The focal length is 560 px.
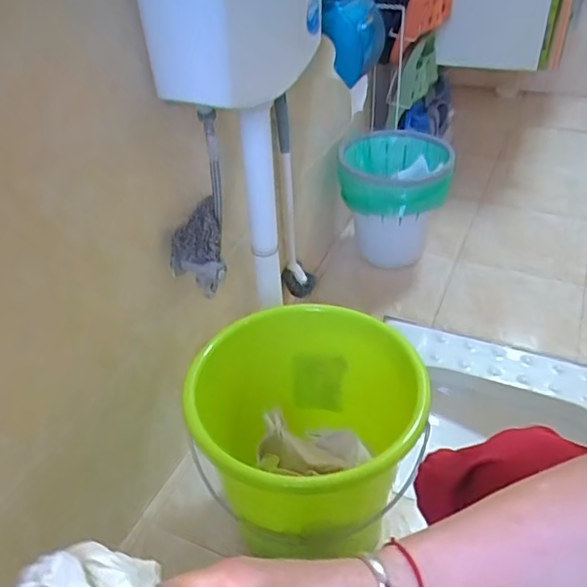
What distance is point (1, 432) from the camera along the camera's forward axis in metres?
0.633

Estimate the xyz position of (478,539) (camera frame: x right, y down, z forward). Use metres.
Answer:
(0.106, 0.141, 0.319)

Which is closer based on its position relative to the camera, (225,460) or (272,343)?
(225,460)

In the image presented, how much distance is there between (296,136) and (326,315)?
0.529 metres

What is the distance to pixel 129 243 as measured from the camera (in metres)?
0.772

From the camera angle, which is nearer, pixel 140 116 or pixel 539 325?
pixel 140 116

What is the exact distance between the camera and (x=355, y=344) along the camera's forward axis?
2.866 ft

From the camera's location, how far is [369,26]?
3.308 feet

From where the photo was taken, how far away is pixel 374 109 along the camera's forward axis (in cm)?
160.2

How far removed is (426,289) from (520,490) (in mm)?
1161

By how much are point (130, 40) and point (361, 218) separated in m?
0.737

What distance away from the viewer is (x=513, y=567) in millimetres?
312

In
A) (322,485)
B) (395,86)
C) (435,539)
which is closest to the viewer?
(435,539)

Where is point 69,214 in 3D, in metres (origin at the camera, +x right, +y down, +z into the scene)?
(-0.256, -0.091, 0.638)

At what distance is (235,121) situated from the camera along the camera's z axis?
2.628 feet

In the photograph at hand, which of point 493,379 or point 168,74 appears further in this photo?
point 493,379

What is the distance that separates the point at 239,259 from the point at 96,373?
36.1cm

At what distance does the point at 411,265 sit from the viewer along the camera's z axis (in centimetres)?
143.0

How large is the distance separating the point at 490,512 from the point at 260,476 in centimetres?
34.0

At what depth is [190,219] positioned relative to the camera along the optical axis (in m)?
0.848

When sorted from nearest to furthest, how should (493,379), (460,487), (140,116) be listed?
1. (460,487)
2. (140,116)
3. (493,379)

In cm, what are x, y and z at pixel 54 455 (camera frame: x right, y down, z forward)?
(-30.3, 20.6, 70.7)

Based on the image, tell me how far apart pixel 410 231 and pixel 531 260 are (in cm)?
31.1
